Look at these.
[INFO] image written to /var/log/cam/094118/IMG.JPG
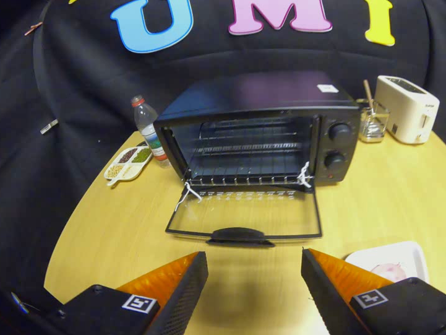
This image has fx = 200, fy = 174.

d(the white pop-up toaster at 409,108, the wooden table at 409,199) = 26.1 cm
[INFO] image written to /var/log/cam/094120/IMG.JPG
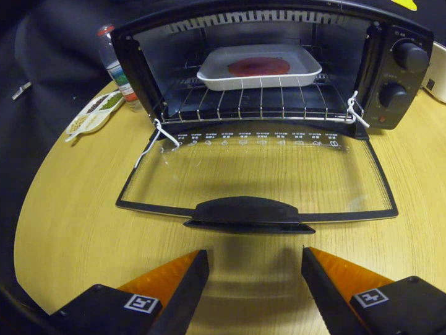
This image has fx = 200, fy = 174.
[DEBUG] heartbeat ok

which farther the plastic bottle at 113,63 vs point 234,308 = the plastic bottle at 113,63
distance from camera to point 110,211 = 24.2 cm
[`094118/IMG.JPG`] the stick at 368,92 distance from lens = 44.1 cm
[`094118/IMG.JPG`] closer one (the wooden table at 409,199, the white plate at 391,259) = the white plate
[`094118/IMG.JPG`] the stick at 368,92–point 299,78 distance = 28.3 cm
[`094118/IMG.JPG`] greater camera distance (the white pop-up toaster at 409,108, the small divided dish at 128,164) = the small divided dish
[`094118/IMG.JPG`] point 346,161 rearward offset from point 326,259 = 20.3 cm
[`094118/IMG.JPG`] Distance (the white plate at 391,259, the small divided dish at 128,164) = 70.0 cm
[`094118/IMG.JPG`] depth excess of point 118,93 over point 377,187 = 37.0 cm
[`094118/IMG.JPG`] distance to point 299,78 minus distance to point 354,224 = 6.1 cm
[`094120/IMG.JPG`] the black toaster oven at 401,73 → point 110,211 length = 40.3 cm
